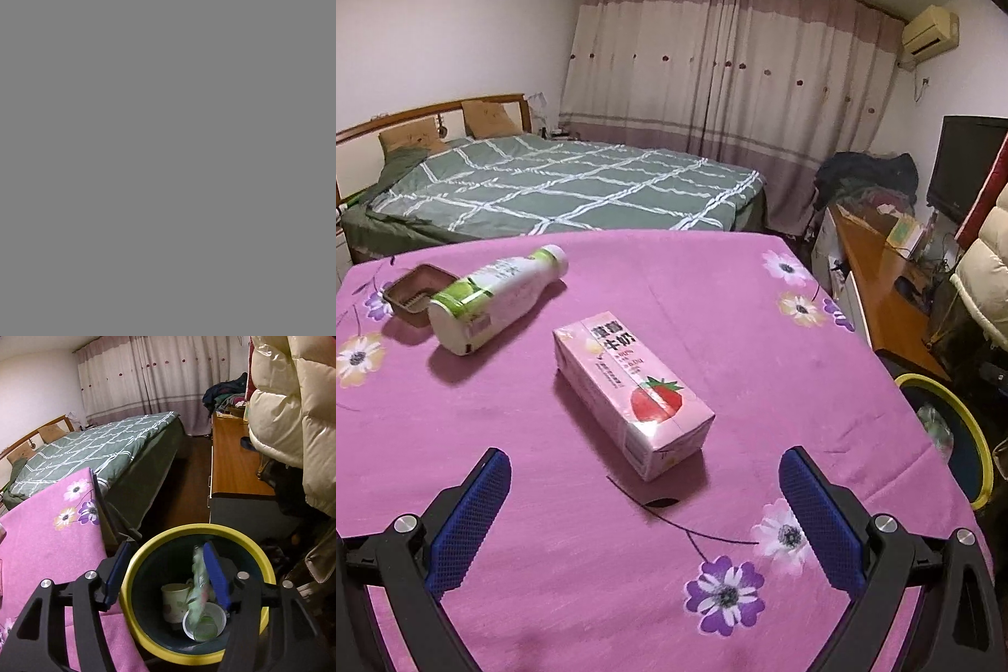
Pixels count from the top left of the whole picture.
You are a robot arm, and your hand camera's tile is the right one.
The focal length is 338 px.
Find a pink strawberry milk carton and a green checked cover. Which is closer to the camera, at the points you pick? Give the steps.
Pink strawberry milk carton: pixel (631, 392), depth ≈ 20.4 cm
Green checked cover: pixel (557, 187), depth ≈ 122.5 cm
Compare the depths: 20.4 < 122.5
Closer: pink strawberry milk carton
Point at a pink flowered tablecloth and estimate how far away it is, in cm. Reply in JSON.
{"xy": [535, 575], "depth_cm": 15.1}
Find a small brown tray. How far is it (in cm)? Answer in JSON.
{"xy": [411, 288], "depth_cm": 29.8}
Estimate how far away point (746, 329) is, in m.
0.327
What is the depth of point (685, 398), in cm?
20.2
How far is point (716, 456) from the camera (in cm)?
22.1
